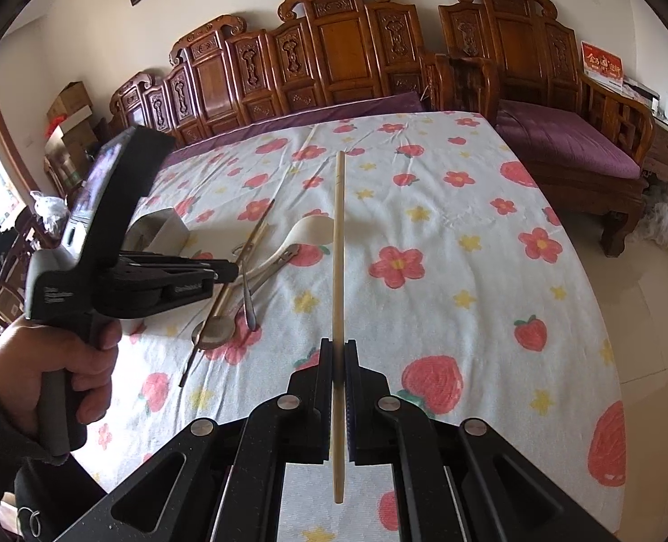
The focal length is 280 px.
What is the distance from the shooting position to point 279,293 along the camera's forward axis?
0.921 ft

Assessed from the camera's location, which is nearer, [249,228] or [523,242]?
[523,242]

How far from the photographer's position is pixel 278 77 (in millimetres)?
1056

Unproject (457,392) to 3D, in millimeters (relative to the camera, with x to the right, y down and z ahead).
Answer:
(92, 90, 177)

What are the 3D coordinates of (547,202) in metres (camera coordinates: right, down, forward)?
(0.284, -0.094, 0.281)

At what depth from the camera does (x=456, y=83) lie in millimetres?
532

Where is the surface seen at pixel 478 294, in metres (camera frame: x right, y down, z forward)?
(0.131, 0.021, 0.226)

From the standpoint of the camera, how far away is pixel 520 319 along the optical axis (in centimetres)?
19.9

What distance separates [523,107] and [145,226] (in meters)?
1.244

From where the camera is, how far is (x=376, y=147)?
456 mm

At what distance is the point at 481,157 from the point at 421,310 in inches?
12.09

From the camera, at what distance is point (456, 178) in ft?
1.143

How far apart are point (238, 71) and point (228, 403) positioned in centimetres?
145.3

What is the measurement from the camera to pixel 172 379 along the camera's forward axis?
0.238 metres

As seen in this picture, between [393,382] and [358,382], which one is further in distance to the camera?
[393,382]

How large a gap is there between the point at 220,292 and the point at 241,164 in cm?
37.0

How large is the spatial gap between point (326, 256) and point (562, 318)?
0.251 meters

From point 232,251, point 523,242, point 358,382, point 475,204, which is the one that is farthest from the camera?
point 232,251

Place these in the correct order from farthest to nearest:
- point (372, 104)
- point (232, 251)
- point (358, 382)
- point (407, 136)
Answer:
1. point (372, 104)
2. point (407, 136)
3. point (232, 251)
4. point (358, 382)

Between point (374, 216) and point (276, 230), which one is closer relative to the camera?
point (374, 216)

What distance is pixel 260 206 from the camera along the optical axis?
0.406 metres

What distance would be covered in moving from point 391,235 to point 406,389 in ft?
0.551

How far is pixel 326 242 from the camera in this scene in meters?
0.315
